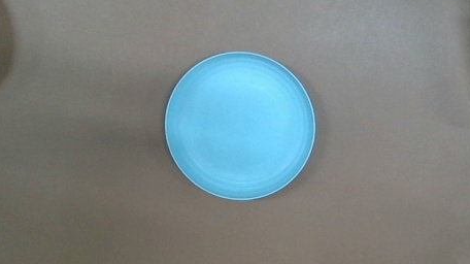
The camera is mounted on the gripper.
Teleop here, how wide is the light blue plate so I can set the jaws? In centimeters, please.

20.1 cm

